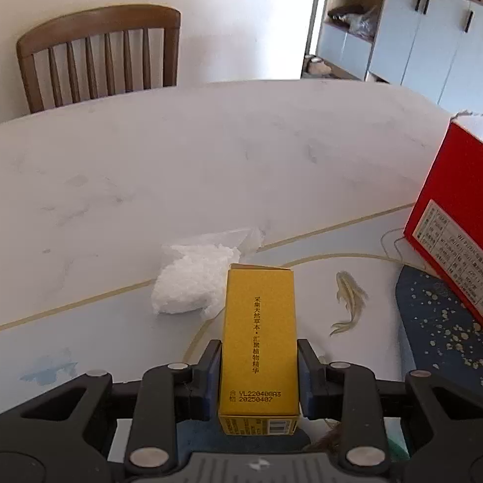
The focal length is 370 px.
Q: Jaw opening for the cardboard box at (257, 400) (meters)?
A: approximately 0.028 meters
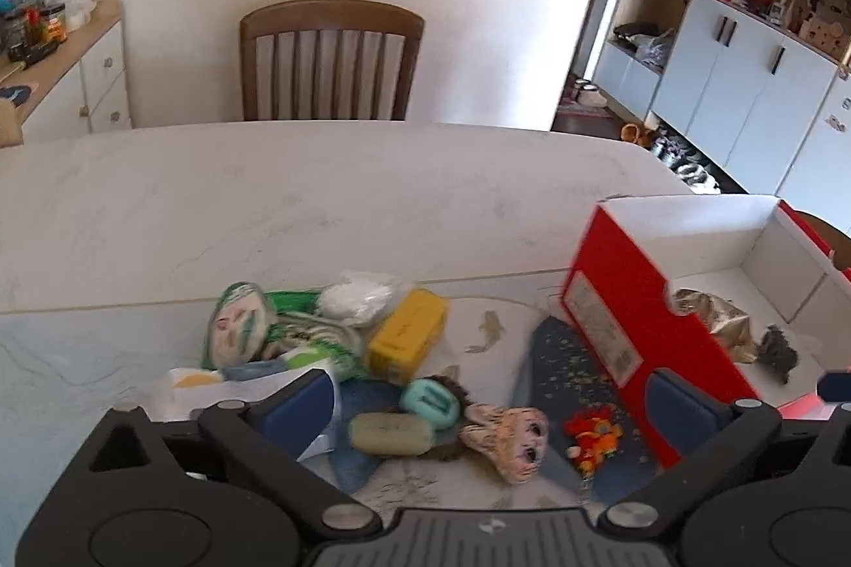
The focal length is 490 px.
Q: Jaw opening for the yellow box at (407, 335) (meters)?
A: approximately 0.037 meters
